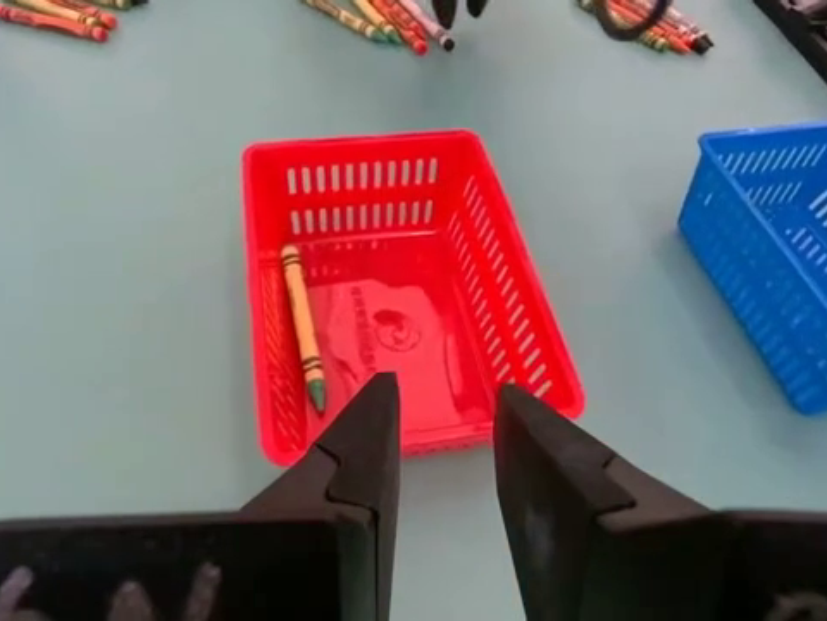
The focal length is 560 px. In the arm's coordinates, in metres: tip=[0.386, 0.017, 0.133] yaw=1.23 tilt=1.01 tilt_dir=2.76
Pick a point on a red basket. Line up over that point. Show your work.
Red basket: at (519, 328)
Where the gripper would land: (401, 572)
Gap right in the image ≈ 0.046 m
Gap up in the image ≈ 0.086 m
Image right, in the arm's axes = (cos(yaw), sin(yaw)) = (cos(1.23), sin(1.23)) = (0.334, 0.942)
Image up, in the arm's axes = (-sin(yaw), cos(yaw)) = (-0.942, 0.334)
Move = gap right * image right + gap up * image up = 0.046 * (0.334, 0.942) + 0.086 * (-0.942, 0.334) = (-0.066, 0.072) m
New position = tip + move = (0.386, 0.017) + (-0.066, 0.072) = (0.320, 0.089) m
Length of the move = sqrt((-0.066)^2 + 0.072^2) = 0.098 m
Lined up to begin with (within 0.02 m)? 0.098 >= 0.02, so no
